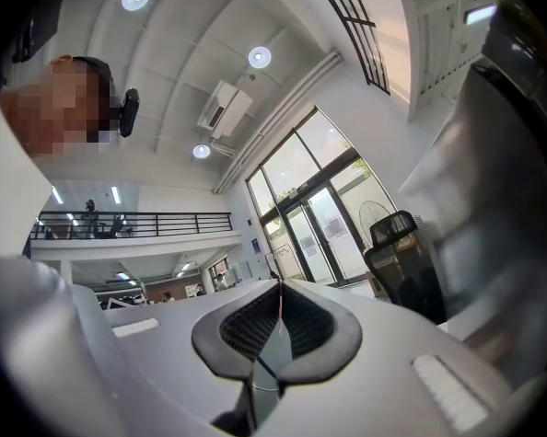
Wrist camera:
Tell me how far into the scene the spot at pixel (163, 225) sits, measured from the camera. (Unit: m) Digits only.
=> 3.655
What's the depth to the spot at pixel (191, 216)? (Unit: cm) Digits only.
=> 437.2
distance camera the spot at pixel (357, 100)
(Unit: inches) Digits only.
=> 86.2
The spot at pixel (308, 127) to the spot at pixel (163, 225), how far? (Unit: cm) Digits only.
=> 517.6
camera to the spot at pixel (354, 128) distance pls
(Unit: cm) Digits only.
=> 237.7
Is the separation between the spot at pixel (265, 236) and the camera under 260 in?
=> yes
